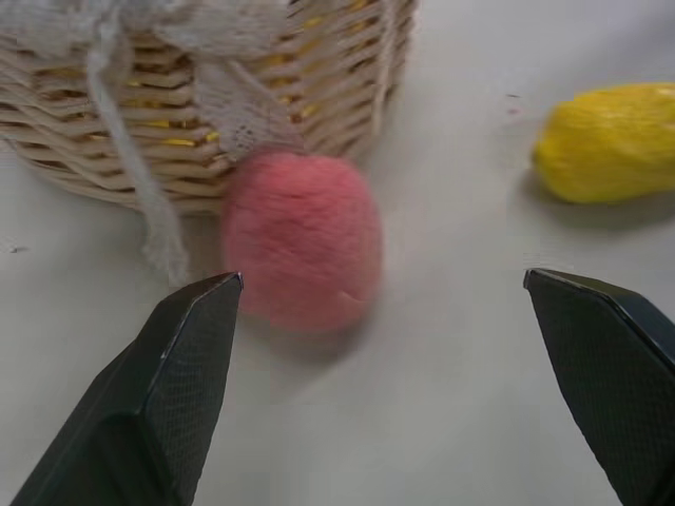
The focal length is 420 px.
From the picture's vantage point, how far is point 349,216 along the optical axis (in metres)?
0.128

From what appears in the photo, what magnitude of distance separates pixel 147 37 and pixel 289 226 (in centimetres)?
6.0

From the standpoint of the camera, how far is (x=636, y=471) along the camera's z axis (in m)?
0.066

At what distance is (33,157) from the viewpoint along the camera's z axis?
0.532ft

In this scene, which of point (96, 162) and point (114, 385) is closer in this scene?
point (114, 385)

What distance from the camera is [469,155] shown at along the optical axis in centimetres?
20.0

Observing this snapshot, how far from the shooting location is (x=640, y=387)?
65mm

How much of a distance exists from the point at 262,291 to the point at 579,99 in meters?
0.152

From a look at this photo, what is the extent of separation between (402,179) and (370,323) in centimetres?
7.3

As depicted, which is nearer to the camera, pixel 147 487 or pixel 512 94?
pixel 147 487

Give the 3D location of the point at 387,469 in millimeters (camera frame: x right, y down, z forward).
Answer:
(16, 67, 129)

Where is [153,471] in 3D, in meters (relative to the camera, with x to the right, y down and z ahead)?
(-0.027, 0.032, 0.060)

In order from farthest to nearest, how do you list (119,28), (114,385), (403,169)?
(403,169) → (119,28) → (114,385)

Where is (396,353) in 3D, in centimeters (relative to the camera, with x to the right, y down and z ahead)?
(2.1, 3.6, 15.2)

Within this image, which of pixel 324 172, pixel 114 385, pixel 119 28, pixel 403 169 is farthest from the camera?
pixel 403 169

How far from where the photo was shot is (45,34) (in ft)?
0.327

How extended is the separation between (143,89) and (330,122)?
0.231 feet

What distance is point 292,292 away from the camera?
5.09 inches

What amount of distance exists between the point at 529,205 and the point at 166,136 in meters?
0.152

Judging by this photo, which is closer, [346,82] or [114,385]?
[114,385]

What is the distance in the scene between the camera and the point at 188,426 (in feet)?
0.224

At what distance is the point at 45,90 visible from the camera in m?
0.122
